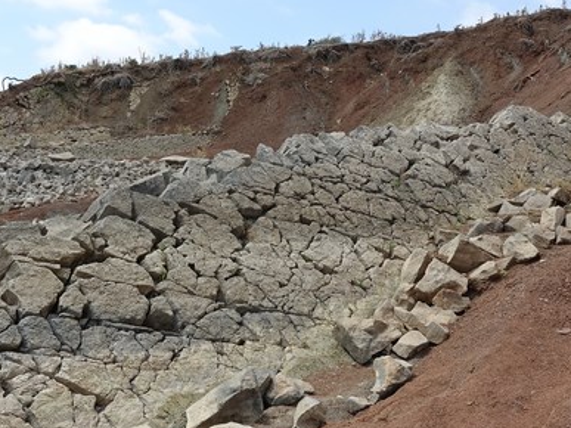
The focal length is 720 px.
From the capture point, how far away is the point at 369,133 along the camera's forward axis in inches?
392

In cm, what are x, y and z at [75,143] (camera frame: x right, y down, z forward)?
(-769, -257, 2587)

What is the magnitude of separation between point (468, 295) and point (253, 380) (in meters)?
2.60

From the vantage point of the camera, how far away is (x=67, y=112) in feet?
92.6

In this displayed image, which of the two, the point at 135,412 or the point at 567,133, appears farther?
the point at 567,133

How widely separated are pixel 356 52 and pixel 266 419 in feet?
86.0

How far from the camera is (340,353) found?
6737 mm

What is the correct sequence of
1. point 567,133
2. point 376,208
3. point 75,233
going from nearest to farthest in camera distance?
point 75,233
point 376,208
point 567,133

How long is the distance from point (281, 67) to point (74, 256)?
2459cm

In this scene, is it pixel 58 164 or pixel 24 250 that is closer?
pixel 24 250

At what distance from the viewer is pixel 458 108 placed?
24534 mm

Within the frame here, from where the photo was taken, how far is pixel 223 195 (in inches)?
306

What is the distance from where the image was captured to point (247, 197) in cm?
794

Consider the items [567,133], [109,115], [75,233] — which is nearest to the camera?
[75,233]

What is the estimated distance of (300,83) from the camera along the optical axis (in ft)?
97.0

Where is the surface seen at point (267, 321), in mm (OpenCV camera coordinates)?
(-177, 1037, 6896)

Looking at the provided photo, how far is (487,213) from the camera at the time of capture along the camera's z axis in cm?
932

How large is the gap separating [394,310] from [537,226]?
2006mm

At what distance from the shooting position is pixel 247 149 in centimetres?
2649

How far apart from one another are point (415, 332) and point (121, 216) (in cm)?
304

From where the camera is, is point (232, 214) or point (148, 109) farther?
point (148, 109)

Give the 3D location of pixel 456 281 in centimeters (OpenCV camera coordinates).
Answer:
(165, 66, 709)

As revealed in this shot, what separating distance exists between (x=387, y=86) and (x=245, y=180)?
21.2 metres
